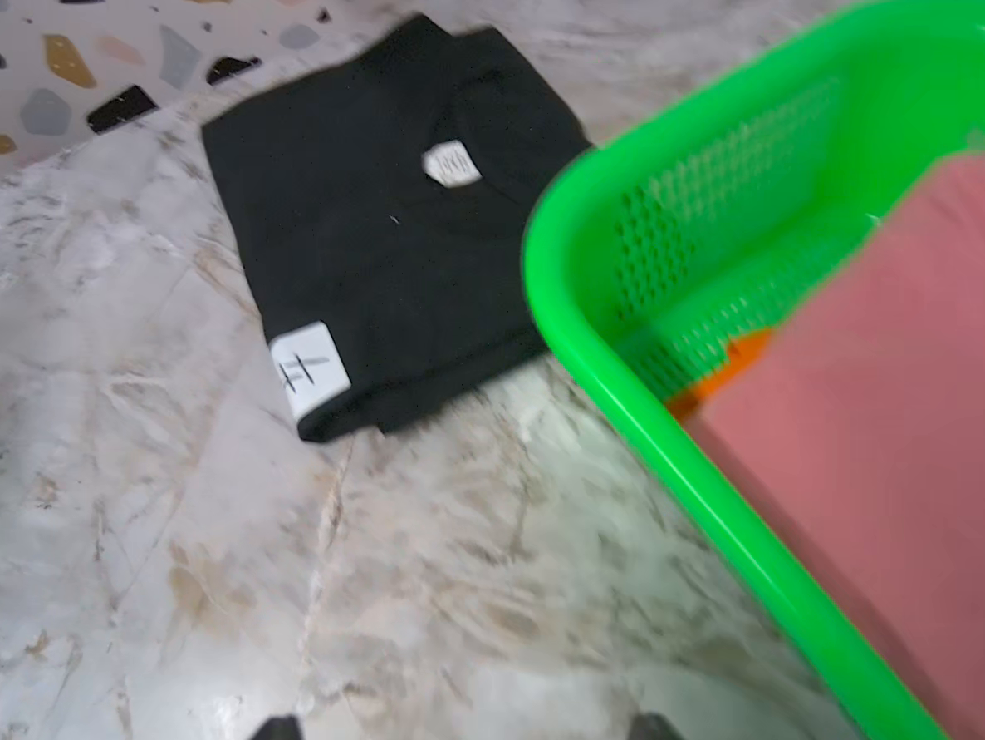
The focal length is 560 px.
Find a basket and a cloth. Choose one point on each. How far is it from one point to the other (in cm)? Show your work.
Basket: pixel (686, 233), depth ≈ 27.8 cm
Cloth: pixel (381, 254), depth ≈ 33.9 cm
Gap in the image plane ≈ 16.2 cm
Depth gap = 33.9 - 27.8 = 6.1 cm
Straight-line distance = √(gap in the image plane² + depth gap²) = √(16.2² + 6.1²) = 17.3 cm
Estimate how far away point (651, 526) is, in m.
0.265
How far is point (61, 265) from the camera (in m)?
0.378
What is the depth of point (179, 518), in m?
0.291
